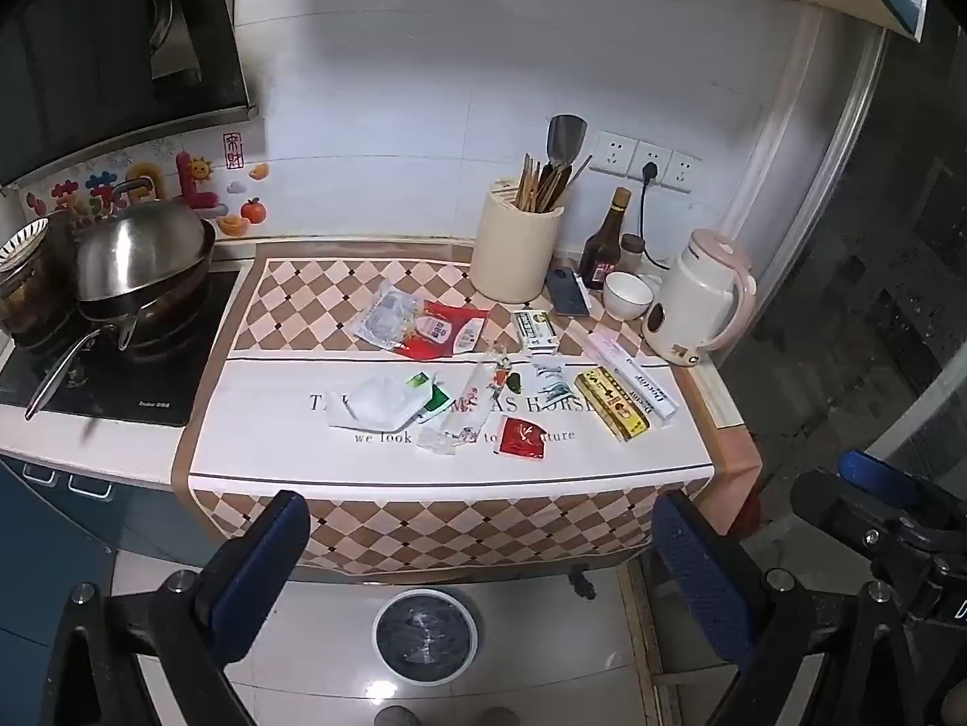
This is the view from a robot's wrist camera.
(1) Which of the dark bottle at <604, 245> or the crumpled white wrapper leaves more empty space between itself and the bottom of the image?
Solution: the dark bottle
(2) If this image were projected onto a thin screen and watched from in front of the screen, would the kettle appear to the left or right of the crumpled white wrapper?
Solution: right
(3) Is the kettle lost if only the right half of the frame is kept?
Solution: no
